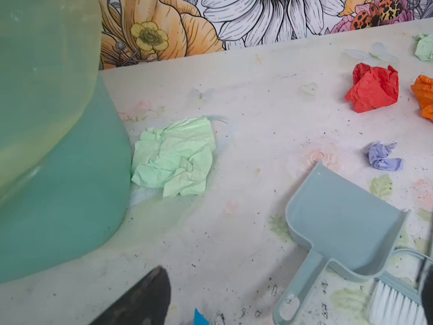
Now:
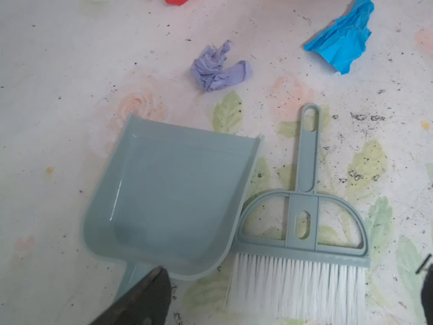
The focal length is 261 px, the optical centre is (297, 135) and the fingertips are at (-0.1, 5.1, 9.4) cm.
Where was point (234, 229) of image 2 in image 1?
[386, 262]
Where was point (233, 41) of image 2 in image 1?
[396, 144]
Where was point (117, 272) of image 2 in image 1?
[286, 253]
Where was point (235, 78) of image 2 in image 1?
[392, 167]
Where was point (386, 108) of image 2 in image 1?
out of view
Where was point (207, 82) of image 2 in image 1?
[376, 161]
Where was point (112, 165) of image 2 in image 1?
[304, 183]
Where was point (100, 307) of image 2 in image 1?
[270, 271]
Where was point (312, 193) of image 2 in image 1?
out of view
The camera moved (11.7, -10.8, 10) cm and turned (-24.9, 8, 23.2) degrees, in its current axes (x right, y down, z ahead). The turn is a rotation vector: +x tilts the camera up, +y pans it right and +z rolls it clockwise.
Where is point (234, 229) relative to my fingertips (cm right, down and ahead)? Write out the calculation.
Same point in image 1: (386, 262)
Lens distortion: small
With the camera's turn undone = (386, 262) rotated by (24.9, -8, -23.2) degrees = (358, 108)
Disparity in x = 358 − 234 = 124 px
Pixels from centre = 358 − 297 = 61 px
Depth = (focal length × move right − pixels from centre × move ahead) ÷ disparity = (261 × 11.7 − 61 × 10) ÷ 124 = (3053.7 − 610) ÷ 124 = 2443.7 ÷ 124 = 19.7 cm
Right of the camera ≈ -4.7 cm
Down from the camera ≈ 6.6 cm
Offset = (right, down, depth) − fingertips = (-4.7, 6.6, 19.7) − (-0.1, 5.1, 9.4) = (-4.6, 1.5, 10.3) cm
Would the fingertips close on that exact spot? no
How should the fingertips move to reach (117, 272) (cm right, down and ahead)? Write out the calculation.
Same point in image 1: (286, 253)
Lens distortion: small
With the camera's turn undone = (286, 253) rotated by (24.9, -8, -23.2) degrees = (274, 138)
Disparity in x = 274 − 117 = 157 px
Pixels from centre = 274 − 297 = -23 px
Depth = (focal length × move right − pixels from centre × move ahead) ÷ disparity = (261 × 11.7 − (-23) × 10) ÷ 157 = (3053.7 − (-230)) ÷ 157 = 3283.7 ÷ 157 = 20.9 cm
Right of the camera ≈ -14.4 cm
Down from the camera ≈ 10.3 cm
Offset = (right, down, depth) − fingertips = (-14.4, 10.3, 20.9) − (-0.1, 5.1, 9.4) = (-14.3, 5.2, 11.5) cm
Would the fingertips close on that exact spot? no
